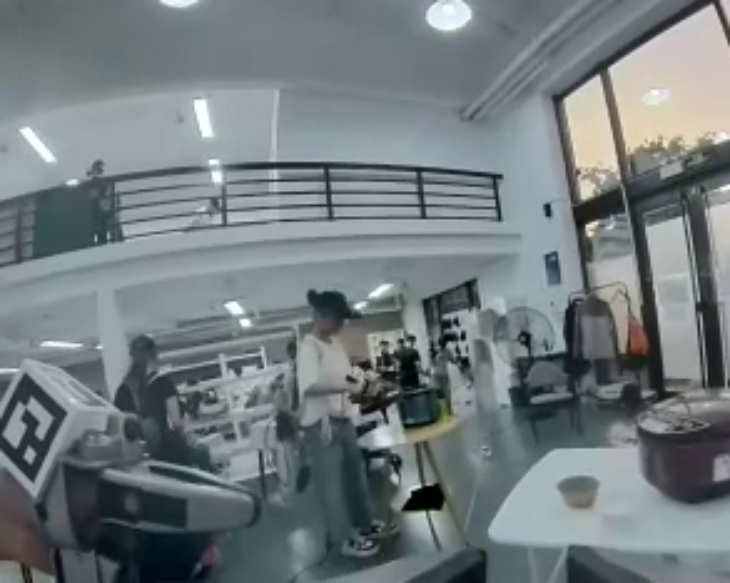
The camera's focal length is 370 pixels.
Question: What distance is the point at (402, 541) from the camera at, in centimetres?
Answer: It's about 212.9 centimetres away.

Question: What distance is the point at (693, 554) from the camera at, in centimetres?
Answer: It's about 40.8 centimetres away.

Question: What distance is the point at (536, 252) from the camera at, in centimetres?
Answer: It's about 520.5 centimetres away.

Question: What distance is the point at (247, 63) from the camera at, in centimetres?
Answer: It's about 511.8 centimetres away.

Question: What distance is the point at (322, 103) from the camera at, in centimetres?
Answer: It's about 569.1 centimetres away.

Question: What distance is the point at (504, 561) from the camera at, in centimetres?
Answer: It's about 154.9 centimetres away.

